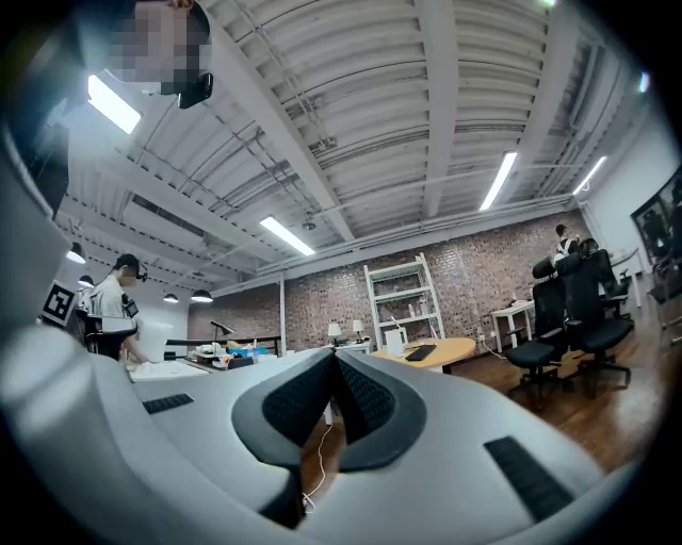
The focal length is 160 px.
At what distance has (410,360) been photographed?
100.3 centimetres

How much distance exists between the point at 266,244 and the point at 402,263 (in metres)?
2.86

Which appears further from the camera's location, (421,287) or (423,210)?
(423,210)

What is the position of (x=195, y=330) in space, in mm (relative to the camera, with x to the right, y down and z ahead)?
(-5469, 2294, 4823)

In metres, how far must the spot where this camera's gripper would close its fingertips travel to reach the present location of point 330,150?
2.09

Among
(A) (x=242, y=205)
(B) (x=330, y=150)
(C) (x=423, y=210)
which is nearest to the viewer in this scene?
(B) (x=330, y=150)

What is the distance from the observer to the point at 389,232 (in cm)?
273.8

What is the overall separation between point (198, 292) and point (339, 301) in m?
3.23

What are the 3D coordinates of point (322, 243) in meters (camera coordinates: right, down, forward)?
(-0.336, -0.640, 3.611)

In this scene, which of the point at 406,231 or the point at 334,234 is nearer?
the point at 406,231

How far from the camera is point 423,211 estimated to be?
2.68m

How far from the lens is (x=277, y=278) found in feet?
12.92

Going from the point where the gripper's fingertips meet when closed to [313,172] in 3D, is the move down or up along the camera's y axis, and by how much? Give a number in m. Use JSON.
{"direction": "up", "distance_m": 1.094}

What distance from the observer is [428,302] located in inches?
104.47

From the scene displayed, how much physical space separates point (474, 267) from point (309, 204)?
3.17 metres

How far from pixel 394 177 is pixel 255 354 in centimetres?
292.2

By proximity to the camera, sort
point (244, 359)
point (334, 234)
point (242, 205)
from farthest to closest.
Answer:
point (334, 234)
point (242, 205)
point (244, 359)

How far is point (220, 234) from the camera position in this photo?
7.570ft

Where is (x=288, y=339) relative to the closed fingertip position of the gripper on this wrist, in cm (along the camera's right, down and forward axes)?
(-110.0, 148.7, 330.7)

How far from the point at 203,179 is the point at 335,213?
6.172ft

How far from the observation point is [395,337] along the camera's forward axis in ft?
4.50

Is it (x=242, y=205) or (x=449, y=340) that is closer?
(x=449, y=340)

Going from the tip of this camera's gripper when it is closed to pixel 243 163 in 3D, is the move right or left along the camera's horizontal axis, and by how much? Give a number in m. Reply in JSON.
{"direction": "left", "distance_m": 1.109}

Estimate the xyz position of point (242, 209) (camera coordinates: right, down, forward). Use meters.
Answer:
(-1.494, -0.985, 2.240)

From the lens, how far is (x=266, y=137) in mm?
1327

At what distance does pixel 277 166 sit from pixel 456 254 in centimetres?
331.3

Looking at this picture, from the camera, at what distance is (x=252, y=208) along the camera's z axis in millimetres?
2263
